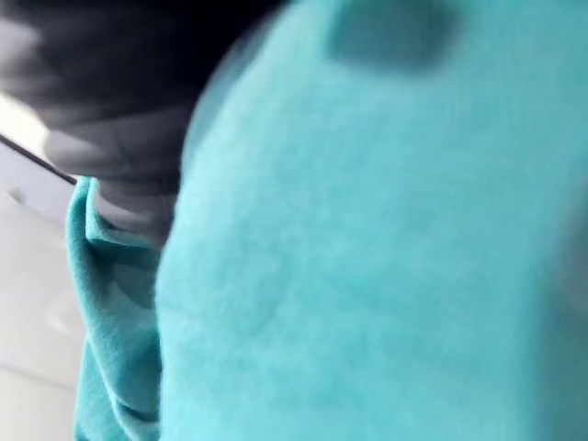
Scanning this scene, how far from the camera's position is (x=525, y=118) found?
0.034m

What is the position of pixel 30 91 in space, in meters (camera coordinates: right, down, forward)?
(-0.042, -0.023, 0.045)

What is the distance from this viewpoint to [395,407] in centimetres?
3.8

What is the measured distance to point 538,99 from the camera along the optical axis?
33 millimetres

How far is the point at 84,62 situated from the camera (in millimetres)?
41

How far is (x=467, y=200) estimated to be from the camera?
0.118 feet

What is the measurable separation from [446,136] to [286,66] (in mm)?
24

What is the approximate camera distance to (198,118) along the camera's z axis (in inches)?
2.41

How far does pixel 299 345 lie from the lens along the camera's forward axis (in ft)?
0.142

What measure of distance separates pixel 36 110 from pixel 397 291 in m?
0.067

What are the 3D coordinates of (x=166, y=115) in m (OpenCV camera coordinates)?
(-0.028, -0.027, 0.065)

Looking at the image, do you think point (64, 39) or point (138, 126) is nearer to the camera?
point (64, 39)

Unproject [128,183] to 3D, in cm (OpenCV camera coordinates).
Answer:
(-3.5, -1.1, 6.2)

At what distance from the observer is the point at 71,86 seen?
4.4 centimetres

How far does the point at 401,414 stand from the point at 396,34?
5.1 centimetres

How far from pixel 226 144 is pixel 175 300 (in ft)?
0.100

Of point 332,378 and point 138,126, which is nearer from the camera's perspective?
point 332,378

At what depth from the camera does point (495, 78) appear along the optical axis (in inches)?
1.35

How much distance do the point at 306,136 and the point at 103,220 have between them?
0.199ft
